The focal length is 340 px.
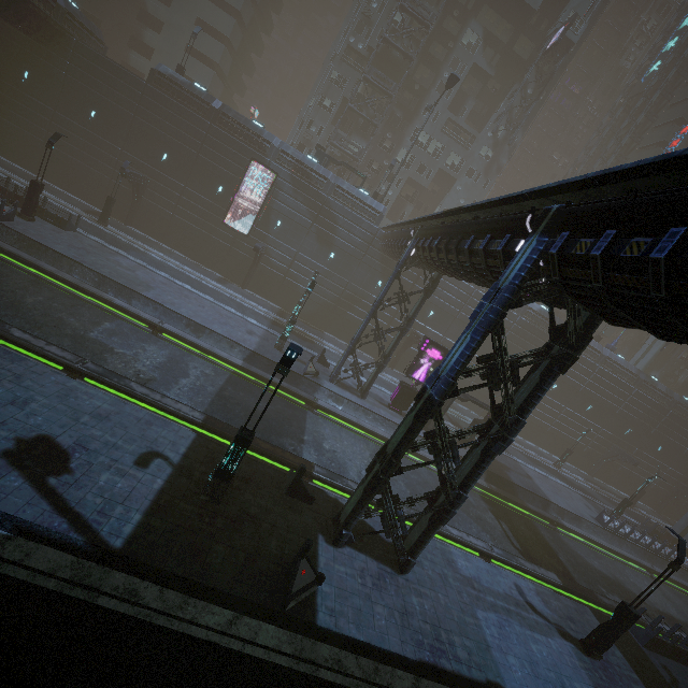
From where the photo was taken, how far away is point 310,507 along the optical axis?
1224 centimetres

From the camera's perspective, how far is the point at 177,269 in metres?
29.0

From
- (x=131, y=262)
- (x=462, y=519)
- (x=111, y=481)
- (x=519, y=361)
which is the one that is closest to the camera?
(x=111, y=481)

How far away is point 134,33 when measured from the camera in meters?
40.4

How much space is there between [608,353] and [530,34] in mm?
39939

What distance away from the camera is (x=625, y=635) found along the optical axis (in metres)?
15.6

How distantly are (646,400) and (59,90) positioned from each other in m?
68.6

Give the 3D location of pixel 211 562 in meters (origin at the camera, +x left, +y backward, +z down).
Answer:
(3.35, -8.67, 5.51)

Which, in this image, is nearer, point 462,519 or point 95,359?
point 95,359

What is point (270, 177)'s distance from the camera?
107ft

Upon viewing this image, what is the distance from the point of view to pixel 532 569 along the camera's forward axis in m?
17.2

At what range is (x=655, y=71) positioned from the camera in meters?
48.6

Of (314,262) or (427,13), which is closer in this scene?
(314,262)

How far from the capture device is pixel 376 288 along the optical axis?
3619 cm

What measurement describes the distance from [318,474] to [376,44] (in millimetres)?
48560

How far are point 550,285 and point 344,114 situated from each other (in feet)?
138

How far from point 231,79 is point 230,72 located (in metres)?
1.15

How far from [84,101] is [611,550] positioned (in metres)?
57.0

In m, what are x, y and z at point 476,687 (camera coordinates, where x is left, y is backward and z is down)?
(-3.66, -9.49, 9.48)

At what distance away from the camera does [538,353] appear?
10.5 metres

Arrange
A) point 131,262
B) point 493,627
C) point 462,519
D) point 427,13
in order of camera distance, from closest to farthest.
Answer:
point 493,627 < point 462,519 < point 131,262 < point 427,13

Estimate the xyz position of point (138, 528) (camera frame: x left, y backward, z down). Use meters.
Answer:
(5.07, -8.48, 4.54)

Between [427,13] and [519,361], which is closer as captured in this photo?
[519,361]
